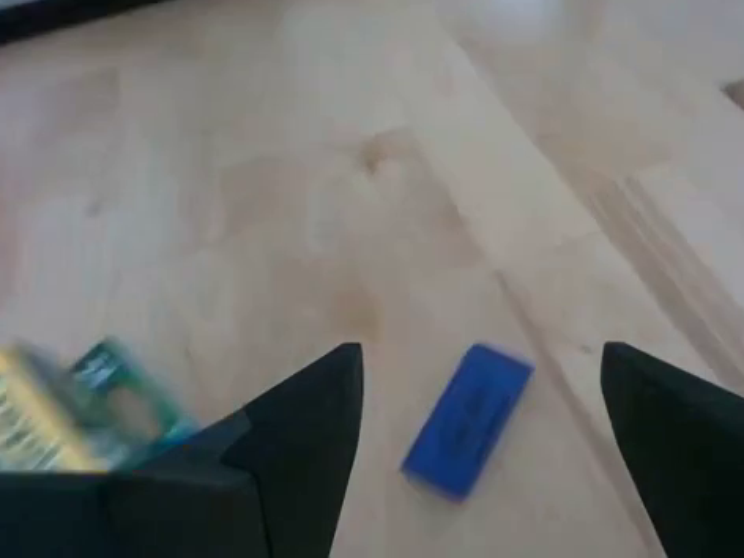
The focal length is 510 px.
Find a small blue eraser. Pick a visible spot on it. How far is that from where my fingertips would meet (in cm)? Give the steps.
Where the fingertips would meet: at (486, 368), depth ≈ 11.0 cm
Small blue eraser: at (468, 418), depth ≈ 15.8 cm
Ahead = object depth − fingertip depth = 15.8 − 11.0 = 4.8 cm
Right of the fingertips ≈ -0.1 cm
Down from the fingertips ≈ 2.4 cm
Straight-line distance = √(ahead² + right² + down²) = √(4.8² + (-0.1)² + 2.4²) = 5.4 cm
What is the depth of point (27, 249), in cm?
22.8
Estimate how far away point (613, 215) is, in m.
0.205
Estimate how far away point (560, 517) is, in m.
0.144
